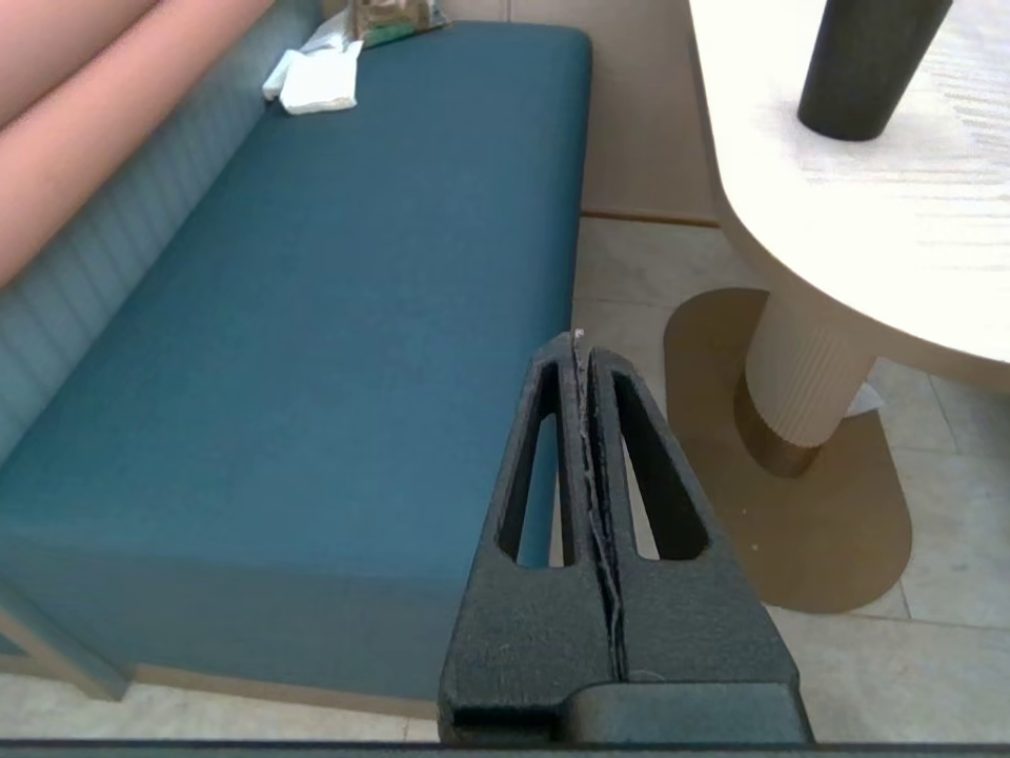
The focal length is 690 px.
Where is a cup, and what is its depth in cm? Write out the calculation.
Pixel: (865, 65)
Endpoints: (815, 47), (913, 75)
Span in pixels = √((913 − 815)² + (75 − 47)²) = 102 px
Real span ≈ 6.5 cm
Distance = focal length × real span / span in pixels = 690 × 6.5 / 102 = 44.0 cm
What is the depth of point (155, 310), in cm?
75.3
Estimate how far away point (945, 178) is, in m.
0.45
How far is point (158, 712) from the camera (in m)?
0.87
